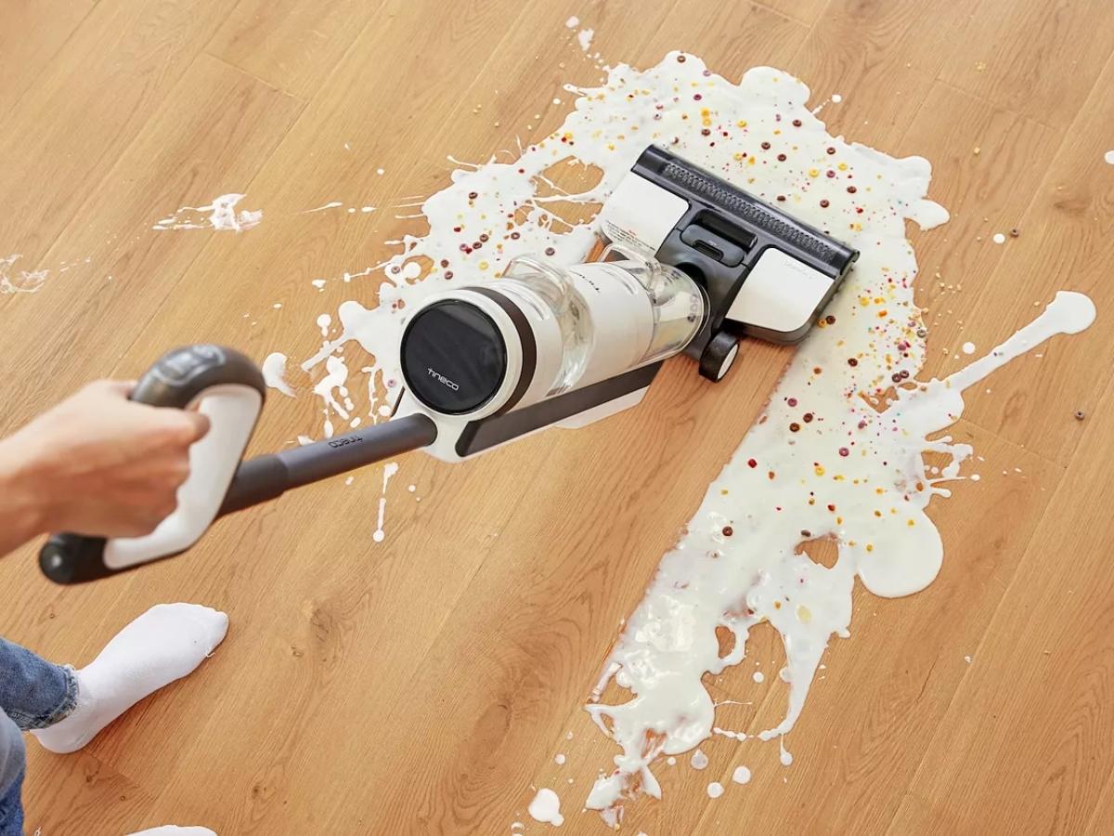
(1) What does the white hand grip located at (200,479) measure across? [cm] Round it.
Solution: 3 cm
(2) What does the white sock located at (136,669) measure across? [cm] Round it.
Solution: 8 cm
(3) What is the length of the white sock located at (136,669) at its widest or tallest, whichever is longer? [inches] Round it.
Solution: 10 in
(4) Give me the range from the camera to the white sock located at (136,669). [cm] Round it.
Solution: 186 cm
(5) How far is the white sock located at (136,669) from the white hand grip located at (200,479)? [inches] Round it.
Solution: 26 in
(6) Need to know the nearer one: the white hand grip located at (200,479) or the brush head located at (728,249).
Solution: the white hand grip
